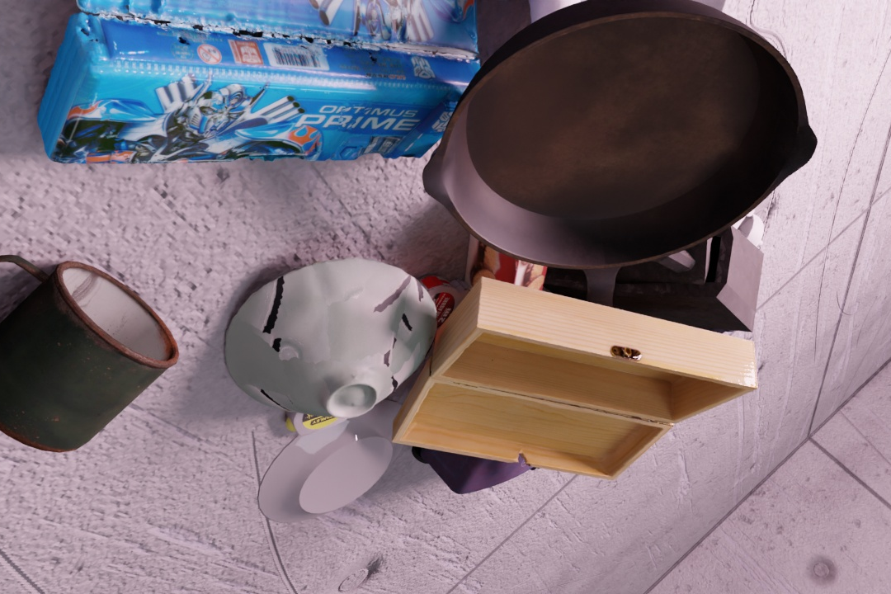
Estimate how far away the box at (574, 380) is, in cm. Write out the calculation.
Opposite edges: (445, 322), (754, 389)
True span ≈ 28.8 cm
Span in pixels = √((754 - 445)² + (389 - 322)²) = 316 px
Focal length ≈ 760 px
Distance from the camera = focal length · true span / span in pixels = 760 · 28.8 / 316 = 69.3 cm
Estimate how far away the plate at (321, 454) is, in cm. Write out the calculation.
Opposite edges: (258, 493), (394, 445)
True span ≈ 14.8 cm
Span in pixels = √((394 - 258)² + (493 - 445)²) = 144 px
Distance from the camera = focal length · true span / span in pixels = 760 · 14.8 / 144 = 78.1 cm
